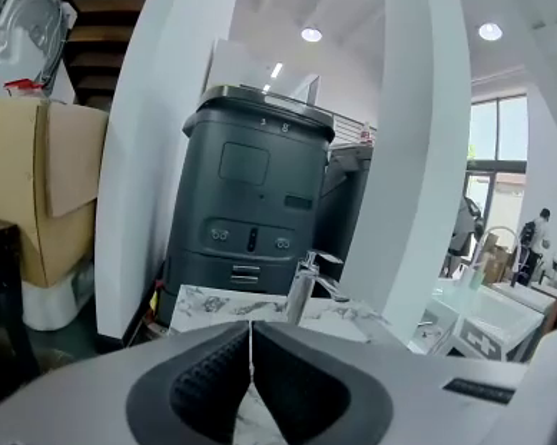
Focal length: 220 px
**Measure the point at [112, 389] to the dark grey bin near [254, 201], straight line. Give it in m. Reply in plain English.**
The segment joining the point at [112, 389] and the dark grey bin near [254, 201] has a length of 0.687 m.

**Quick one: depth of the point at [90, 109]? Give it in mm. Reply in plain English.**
The z-distance from the camera to the point at [90, 109] is 384 mm.

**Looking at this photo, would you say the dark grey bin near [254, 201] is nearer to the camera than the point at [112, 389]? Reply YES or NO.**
NO.

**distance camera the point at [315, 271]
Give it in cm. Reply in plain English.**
The distance from the camera to the point at [315, 271] is 38.9 cm.

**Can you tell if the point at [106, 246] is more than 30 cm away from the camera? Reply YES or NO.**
YES.

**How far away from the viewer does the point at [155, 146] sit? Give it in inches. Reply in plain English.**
From where the picture was taken, the point at [155, 146] is about 27.8 in away.

